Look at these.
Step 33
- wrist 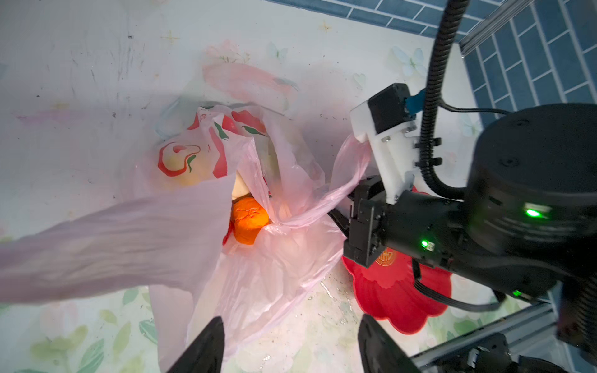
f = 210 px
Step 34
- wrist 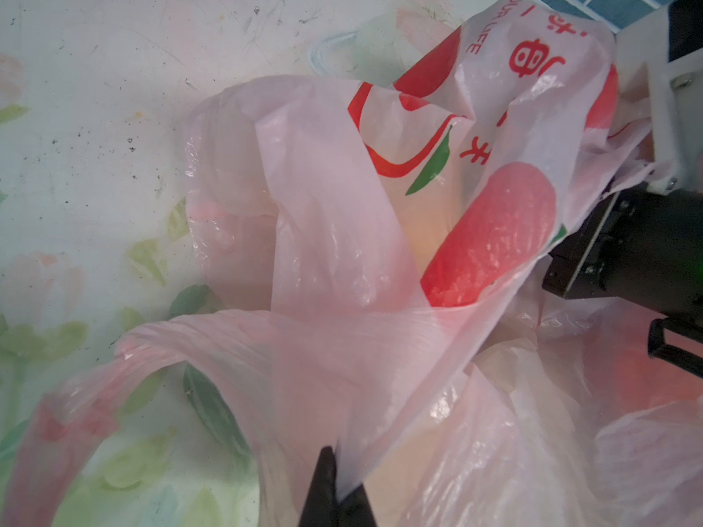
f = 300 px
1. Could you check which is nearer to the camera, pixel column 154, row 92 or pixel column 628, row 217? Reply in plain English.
The nearer one is pixel column 628, row 217.
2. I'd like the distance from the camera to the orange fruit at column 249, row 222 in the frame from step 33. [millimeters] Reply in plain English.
It's roughly 301 mm from the lens.
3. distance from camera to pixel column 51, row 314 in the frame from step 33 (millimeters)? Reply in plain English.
Roughly 256 mm.
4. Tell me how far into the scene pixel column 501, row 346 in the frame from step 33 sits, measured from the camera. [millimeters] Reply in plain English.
The camera is 433 mm from pixel column 501, row 346 in the frame from step 33.
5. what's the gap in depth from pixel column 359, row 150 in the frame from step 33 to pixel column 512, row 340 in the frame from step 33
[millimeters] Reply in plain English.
It's 263 mm farther away.
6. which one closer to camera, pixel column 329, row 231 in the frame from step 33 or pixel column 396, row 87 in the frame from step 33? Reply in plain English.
Pixel column 396, row 87 in the frame from step 33 is the nearer one.
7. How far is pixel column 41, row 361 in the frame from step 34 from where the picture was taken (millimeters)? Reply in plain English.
I'd say 147 mm.
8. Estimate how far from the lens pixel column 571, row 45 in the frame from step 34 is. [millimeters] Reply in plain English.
Somewhere near 145 mm.
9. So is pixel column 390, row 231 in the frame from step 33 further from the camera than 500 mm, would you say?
no
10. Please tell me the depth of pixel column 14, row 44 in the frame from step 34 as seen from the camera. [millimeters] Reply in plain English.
Around 191 mm.
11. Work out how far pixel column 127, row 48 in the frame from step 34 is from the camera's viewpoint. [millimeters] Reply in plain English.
Estimated at 219 mm.
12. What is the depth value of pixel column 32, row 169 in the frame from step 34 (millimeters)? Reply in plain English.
173 mm from the camera.
